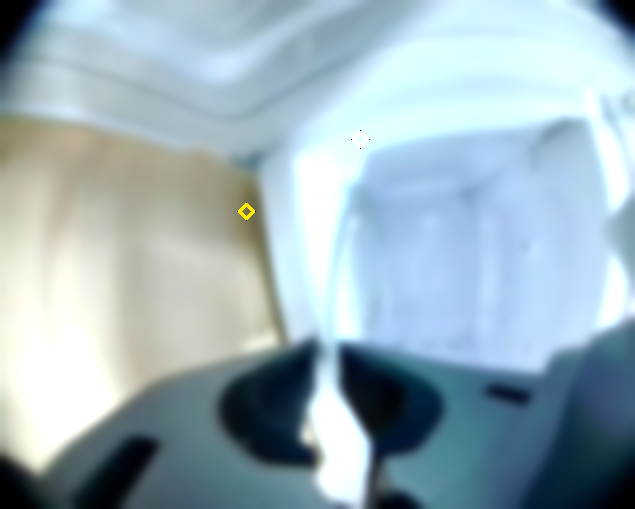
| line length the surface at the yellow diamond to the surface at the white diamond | 8.8 centimetres |
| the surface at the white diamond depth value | 8.0 centimetres |
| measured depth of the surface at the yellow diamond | 11.4 centimetres |
